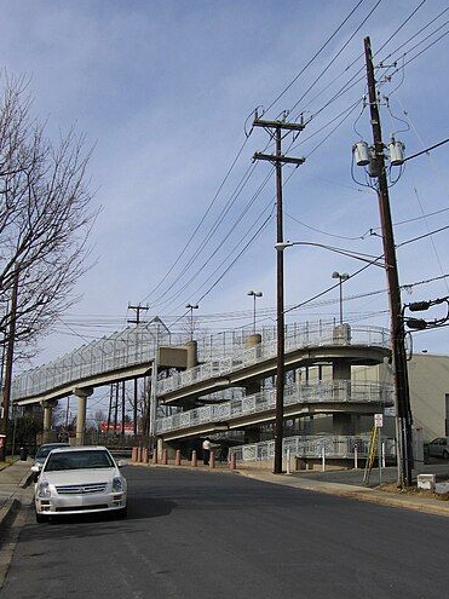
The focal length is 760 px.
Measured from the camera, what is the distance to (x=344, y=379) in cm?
4236

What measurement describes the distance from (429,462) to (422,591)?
35906 millimetres

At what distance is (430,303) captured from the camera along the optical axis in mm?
22871

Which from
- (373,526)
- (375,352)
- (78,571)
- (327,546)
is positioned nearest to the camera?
(78,571)

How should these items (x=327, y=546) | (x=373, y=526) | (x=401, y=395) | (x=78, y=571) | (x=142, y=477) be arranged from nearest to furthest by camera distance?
(x=78, y=571) → (x=327, y=546) → (x=373, y=526) → (x=401, y=395) → (x=142, y=477)

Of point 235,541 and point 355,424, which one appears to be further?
point 355,424

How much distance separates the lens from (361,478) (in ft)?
98.0

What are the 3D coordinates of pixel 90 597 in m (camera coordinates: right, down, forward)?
(-1.41, 3.14, 8.05)

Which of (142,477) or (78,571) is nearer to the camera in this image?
(78,571)

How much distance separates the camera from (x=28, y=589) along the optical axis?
8632 mm

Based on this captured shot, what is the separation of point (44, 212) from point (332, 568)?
9.38m

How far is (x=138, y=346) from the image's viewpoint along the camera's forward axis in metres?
63.5

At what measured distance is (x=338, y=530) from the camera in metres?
13.4

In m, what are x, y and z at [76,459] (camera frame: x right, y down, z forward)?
(-3.15, 3.41, 16.30)

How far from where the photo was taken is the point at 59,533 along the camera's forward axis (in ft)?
44.3

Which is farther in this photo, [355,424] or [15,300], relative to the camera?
[355,424]

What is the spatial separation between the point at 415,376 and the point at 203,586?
49.3 m

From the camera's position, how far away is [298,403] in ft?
134

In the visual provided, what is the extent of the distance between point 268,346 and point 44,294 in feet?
97.1

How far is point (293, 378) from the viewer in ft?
189

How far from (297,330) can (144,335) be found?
23687 mm

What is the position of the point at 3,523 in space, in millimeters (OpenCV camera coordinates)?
(-4165, 4212, 14371)

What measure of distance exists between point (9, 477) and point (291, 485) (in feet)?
34.9
